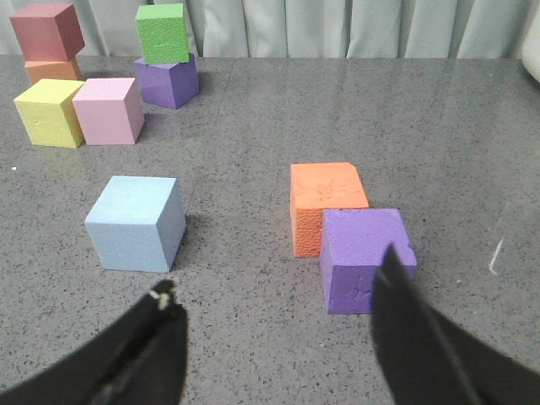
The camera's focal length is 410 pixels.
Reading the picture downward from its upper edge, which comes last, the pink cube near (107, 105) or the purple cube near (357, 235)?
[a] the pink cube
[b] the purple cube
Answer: b
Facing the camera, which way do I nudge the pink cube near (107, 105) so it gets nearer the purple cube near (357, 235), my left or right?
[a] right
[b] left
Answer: b
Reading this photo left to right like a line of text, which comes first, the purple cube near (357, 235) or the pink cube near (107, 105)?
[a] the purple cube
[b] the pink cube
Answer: b
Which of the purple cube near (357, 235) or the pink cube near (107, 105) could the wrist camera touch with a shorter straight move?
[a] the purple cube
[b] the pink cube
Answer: a
